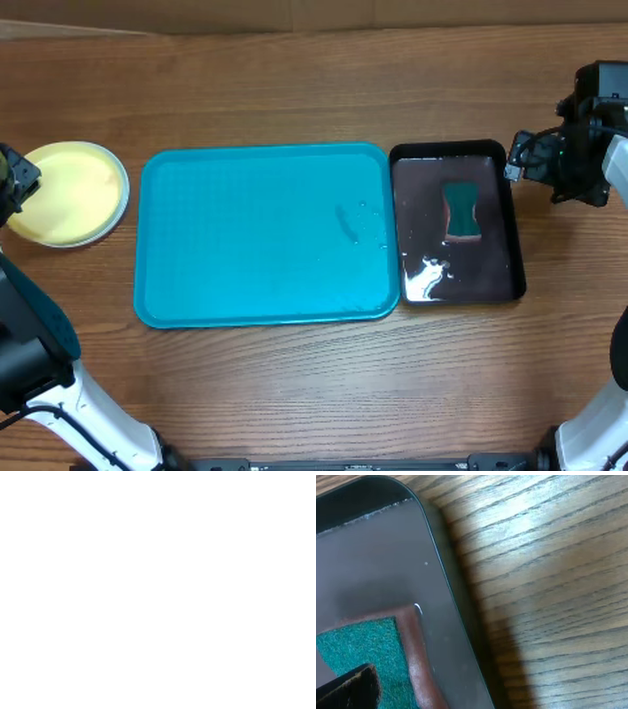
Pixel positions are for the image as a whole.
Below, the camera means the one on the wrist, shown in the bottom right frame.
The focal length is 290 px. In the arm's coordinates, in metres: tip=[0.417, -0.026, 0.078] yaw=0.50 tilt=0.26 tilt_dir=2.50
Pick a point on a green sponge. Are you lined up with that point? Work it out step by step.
Green sponge: pixel (368, 656)
Spot straight below the gripper: (531, 606)
Error right in the image ≈ -0.090 m
Error up in the image ≈ -0.025 m
Image right, in the arm's axes = (cos(yaw), sin(yaw)) = (cos(0.50), sin(0.50)) = (0.878, 0.479)
Image up, in the arm's axes = (-sin(yaw), cos(yaw)) = (-0.479, 0.878)
Move = error right · image right + error up · image up = -0.090 · (0.878, 0.479) + (-0.025) · (-0.479, 0.878) = (-0.067, -0.065) m
Target = tip + move = (0.417, -0.026) + (-0.067, -0.065) = (0.350, -0.091) m
Length of the move = √((-0.067)² + (-0.065)²) = 0.093 m
Lined up (within 0.02 m)? 0.093 ≥ 0.02, so no
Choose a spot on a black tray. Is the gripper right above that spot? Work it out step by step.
Black tray: pixel (342, 559)
Spot straight below the gripper: (531, 606)
Error right in the image ≈ -0.123 m
Error up in the image ≈ 0.026 m
Image right, in the arm's axes = (cos(yaw), sin(yaw)) = (cos(0.50), sin(0.50)) = (0.878, 0.479)
Image up, in the arm's axes = (-sin(yaw), cos(yaw)) = (-0.479, 0.878)
Move = error right · image right + error up · image up = -0.123 · (0.878, 0.479) + 0.026 · (-0.479, 0.878) = (-0.120, -0.036) m
Target = tip + move = (0.417, -0.026) + (-0.120, -0.036) = (0.297, -0.062) m
Length of the move = √((-0.120)² + (-0.036)²) = 0.125 m
Lined up (within 0.02 m)? 0.125 ≥ 0.02, so no
